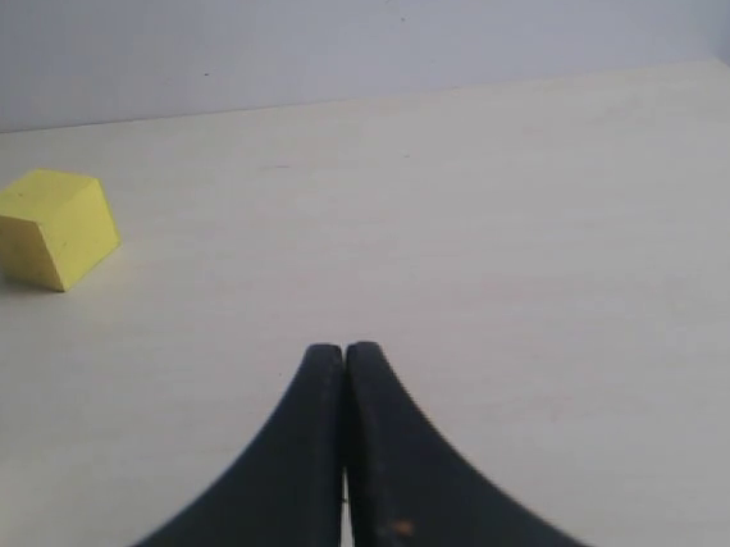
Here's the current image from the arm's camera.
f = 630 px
Input: From the tips of the fingers, how far forward along the approach axis is the yellow cube?
(A) 294 millimetres
(B) 72 millimetres
(C) 146 millimetres
Output: A
Input: What's the left-right separation from the fingertips to the yellow cube?
(A) right 189 millimetres
(B) left 189 millimetres
Output: B
